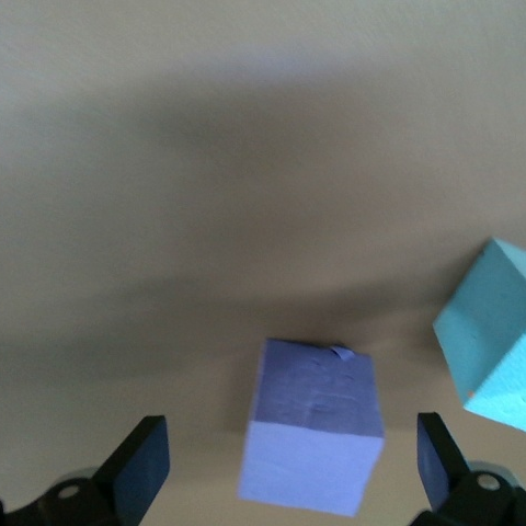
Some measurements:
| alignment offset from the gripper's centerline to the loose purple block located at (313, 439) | right: 0.8 cm / down: 2.2 cm |
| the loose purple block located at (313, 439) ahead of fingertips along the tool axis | 2.5 cm |
